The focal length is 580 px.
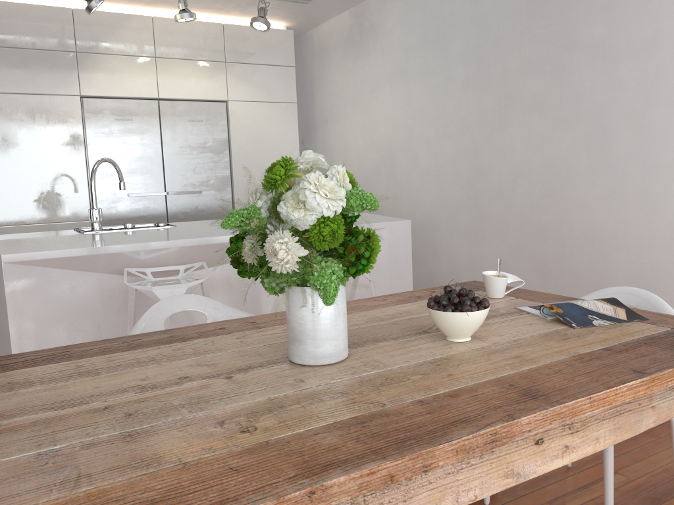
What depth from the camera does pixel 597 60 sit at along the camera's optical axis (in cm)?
286

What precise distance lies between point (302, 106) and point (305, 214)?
4.68 m

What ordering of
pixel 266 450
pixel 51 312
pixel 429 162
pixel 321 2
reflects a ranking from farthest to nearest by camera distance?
pixel 321 2 > pixel 429 162 > pixel 51 312 > pixel 266 450

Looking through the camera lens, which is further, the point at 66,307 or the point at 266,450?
the point at 66,307

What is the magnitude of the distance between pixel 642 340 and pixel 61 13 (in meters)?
4.35

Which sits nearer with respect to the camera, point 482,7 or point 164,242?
point 164,242

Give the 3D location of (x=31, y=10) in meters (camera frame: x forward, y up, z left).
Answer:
(4.07, 1.69, 2.13)

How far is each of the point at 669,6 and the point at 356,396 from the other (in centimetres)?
246

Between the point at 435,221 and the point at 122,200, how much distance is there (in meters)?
2.38

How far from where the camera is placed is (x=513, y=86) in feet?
10.9

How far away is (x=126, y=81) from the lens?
442 cm

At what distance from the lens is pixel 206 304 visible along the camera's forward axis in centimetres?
225

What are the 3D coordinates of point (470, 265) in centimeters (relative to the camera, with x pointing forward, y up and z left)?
(378, -9, -87)

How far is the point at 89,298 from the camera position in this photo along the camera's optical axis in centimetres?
267

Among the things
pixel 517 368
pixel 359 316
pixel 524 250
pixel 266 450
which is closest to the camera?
pixel 266 450

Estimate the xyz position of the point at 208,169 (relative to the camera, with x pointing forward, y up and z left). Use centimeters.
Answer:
(480, 69, 105)

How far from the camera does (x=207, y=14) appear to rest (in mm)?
4703

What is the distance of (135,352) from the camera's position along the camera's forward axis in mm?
1369

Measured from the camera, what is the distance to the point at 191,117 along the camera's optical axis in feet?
15.4

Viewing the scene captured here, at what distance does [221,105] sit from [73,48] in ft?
3.78

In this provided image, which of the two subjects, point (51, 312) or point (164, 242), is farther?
point (164, 242)

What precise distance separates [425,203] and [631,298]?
7.35 ft

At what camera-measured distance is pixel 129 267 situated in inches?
108
